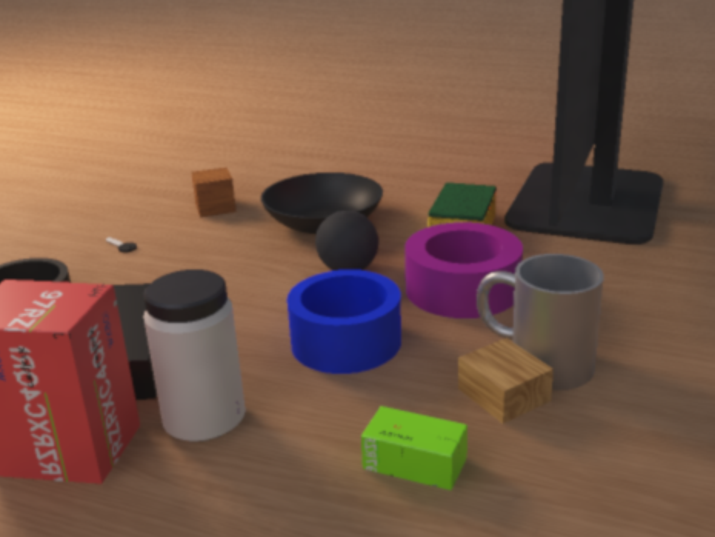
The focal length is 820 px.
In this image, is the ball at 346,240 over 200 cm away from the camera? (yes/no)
no

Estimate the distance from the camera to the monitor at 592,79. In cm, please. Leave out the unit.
86.1

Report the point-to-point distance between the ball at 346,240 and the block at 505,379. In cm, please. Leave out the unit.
25.6

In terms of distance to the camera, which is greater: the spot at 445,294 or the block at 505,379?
spot at 445,294

